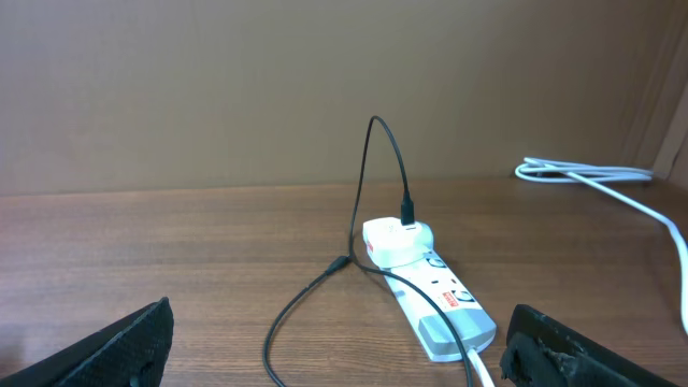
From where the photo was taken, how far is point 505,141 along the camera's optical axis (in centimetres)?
60.6

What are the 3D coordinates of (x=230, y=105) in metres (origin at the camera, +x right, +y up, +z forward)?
(-0.183, 0.144, 0.580)

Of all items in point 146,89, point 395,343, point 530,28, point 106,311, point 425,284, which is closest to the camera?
point 395,343

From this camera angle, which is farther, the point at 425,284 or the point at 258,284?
the point at 258,284

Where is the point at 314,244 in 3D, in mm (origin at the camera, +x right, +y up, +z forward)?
(-34, -68, 460)

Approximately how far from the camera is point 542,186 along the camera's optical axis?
58.5 centimetres

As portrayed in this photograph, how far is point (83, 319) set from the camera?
13.91 inches

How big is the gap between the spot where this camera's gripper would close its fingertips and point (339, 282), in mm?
303

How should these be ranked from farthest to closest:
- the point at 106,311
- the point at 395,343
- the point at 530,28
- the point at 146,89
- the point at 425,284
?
the point at 146,89
the point at 530,28
the point at 106,311
the point at 425,284
the point at 395,343

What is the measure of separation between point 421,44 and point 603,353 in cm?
54.3

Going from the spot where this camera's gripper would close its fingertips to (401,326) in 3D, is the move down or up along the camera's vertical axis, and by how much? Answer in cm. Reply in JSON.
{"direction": "down", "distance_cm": 9.1}

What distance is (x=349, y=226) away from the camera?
0.499m

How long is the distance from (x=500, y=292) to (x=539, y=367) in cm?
31.4

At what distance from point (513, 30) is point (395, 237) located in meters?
0.396

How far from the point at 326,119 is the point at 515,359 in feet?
1.741

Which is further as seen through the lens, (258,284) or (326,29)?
(326,29)

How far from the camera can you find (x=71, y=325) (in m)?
0.348

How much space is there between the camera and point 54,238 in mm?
505

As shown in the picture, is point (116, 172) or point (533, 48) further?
point (116, 172)

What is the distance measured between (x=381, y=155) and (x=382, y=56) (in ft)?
0.540

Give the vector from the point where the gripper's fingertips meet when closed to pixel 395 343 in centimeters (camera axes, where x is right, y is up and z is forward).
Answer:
(4.9, -10.0, 21.6)

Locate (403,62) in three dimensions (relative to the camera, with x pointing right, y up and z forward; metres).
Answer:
(0.099, 0.205, 0.549)

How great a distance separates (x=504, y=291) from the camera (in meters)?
0.365

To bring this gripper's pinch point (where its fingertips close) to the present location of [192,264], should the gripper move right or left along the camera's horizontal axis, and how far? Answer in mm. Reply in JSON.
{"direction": "left", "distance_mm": 183}

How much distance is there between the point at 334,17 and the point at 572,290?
0.471 m

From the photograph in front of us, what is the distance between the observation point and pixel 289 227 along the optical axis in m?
0.503

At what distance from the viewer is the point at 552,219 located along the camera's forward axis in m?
0.491
